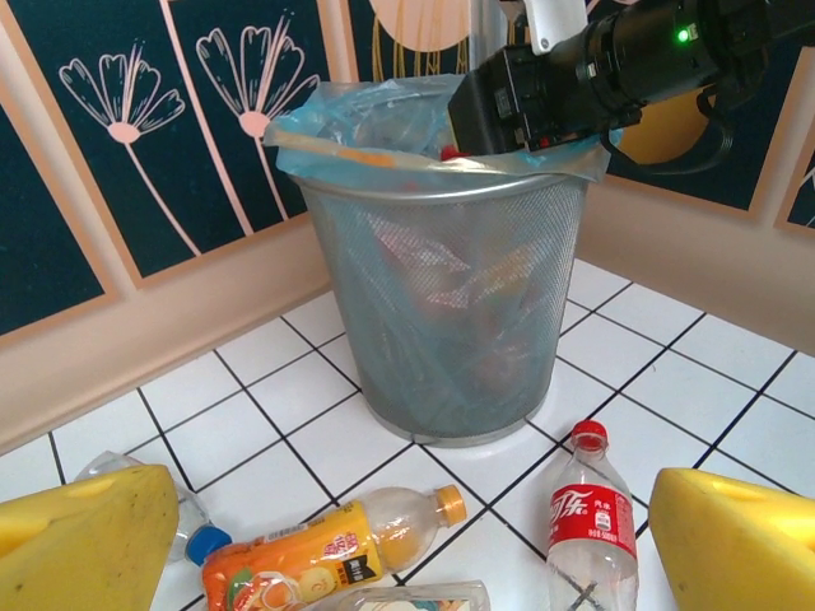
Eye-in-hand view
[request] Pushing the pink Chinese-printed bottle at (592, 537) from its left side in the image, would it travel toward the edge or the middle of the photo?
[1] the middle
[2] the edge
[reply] 2
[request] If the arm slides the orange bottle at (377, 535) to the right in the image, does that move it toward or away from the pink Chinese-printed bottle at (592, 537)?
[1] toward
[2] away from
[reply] 1
